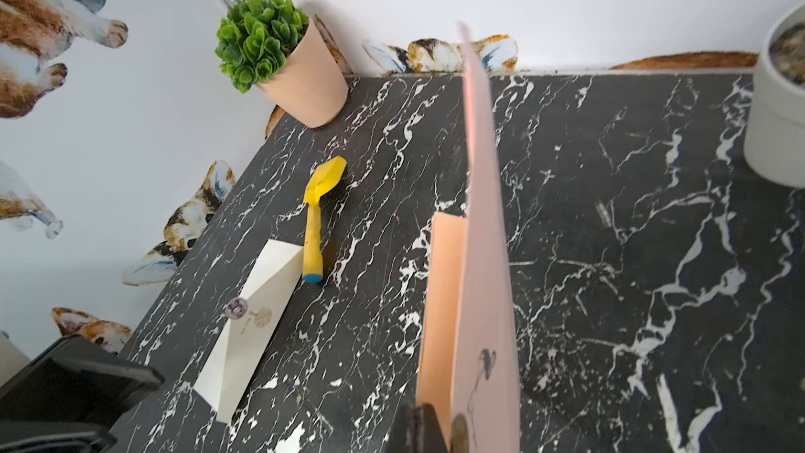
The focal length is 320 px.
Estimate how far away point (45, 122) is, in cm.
50.3
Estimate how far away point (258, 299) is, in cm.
40.6
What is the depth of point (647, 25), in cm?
31.4
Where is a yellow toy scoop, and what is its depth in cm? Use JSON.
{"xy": [327, 172], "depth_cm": 48.6}
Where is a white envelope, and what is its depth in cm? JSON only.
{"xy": [241, 344], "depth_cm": 39.5}
